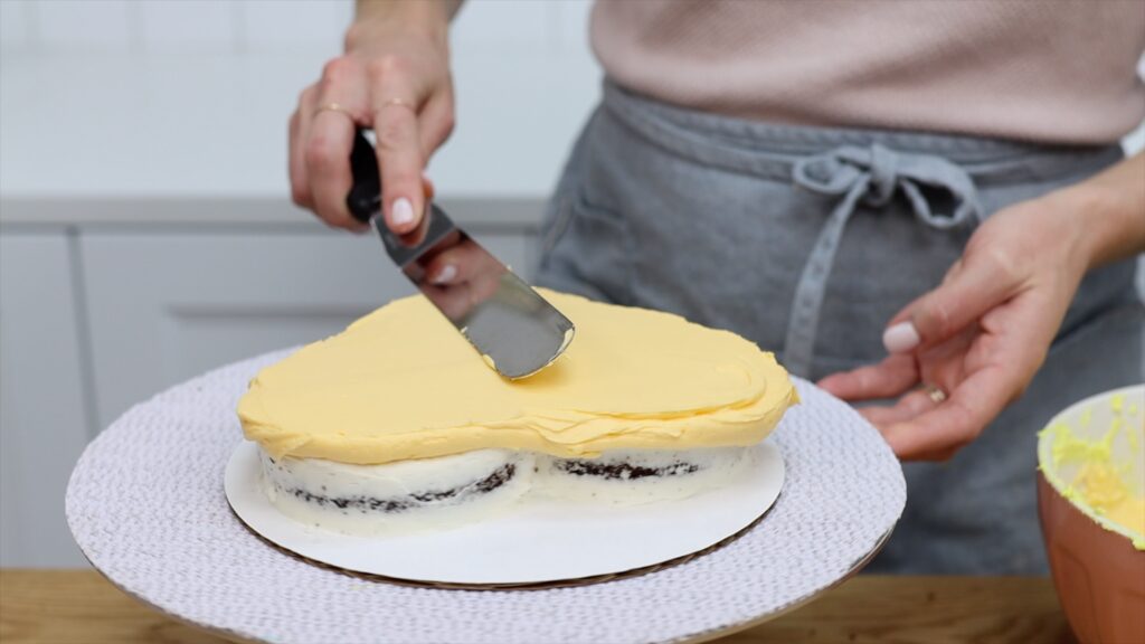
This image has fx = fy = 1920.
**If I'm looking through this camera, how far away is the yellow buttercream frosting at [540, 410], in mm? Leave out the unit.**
846

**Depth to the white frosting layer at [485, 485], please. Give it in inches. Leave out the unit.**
33.3

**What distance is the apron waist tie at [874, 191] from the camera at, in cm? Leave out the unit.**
110.2

